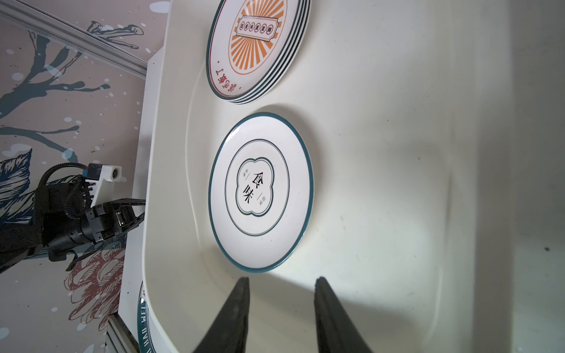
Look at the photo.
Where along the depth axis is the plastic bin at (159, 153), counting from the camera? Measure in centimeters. 27.5 cm
